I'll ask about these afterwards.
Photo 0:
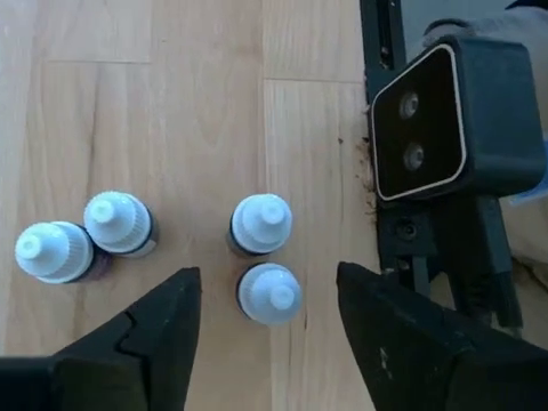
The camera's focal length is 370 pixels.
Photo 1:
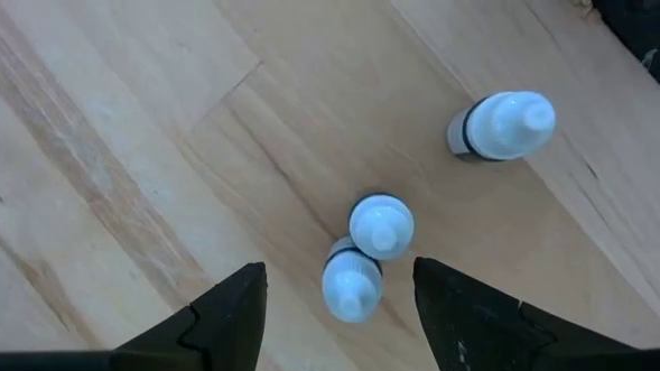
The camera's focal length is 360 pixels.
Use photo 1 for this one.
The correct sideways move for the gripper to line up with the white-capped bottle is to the right.
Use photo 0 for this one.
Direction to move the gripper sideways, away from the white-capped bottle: right.
